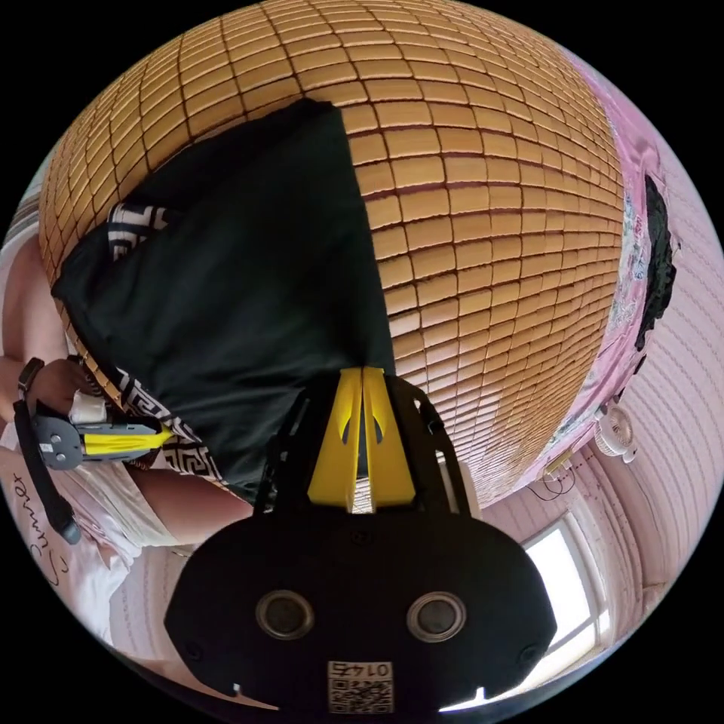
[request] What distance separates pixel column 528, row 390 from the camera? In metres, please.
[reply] 0.332 metres
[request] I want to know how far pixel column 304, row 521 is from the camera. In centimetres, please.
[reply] 4.6 centimetres
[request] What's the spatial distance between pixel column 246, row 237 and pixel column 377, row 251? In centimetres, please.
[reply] 10.4 centimetres
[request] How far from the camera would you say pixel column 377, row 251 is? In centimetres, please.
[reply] 16.4 centimetres
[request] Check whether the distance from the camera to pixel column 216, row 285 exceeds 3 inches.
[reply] yes
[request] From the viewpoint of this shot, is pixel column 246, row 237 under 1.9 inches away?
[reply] no
